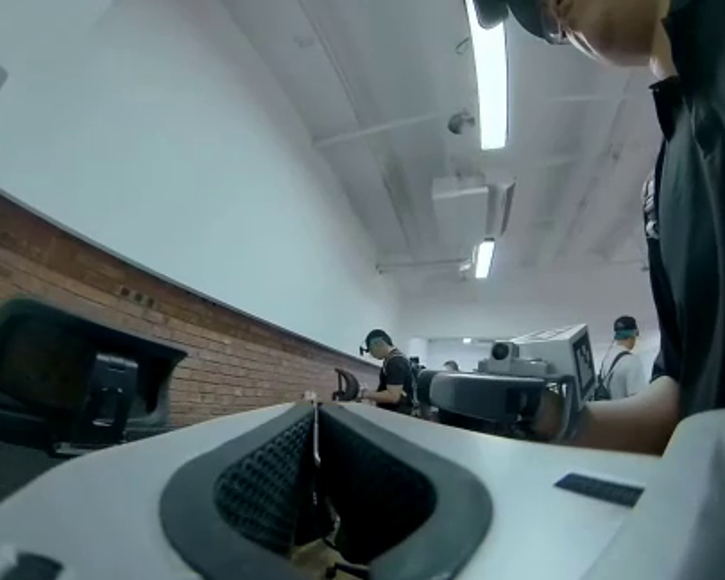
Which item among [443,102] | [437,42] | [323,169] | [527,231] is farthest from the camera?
[527,231]

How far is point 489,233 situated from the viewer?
9.474 ft

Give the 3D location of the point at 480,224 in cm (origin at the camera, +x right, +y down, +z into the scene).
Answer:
(120.2, -64.1, 263.1)

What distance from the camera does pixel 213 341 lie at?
51.39 inches

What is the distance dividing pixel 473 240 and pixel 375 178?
1276 mm

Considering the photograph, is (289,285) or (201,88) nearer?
(201,88)

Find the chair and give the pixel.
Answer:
[29,398]

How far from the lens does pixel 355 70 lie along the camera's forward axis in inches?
66.65

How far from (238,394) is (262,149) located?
1563 mm

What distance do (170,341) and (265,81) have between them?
1.775 meters

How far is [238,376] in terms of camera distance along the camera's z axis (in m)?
1.476

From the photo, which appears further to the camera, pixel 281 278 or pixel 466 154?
pixel 466 154

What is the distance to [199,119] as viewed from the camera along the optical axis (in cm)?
102.9

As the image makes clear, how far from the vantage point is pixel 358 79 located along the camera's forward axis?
176.2 centimetres

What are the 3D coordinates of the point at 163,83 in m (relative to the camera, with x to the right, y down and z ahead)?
(-0.851, -0.930, 0.799)

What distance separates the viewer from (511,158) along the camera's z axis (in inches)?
99.49

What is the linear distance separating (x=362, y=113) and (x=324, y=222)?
1017mm

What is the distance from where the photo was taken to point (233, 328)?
56.87 inches
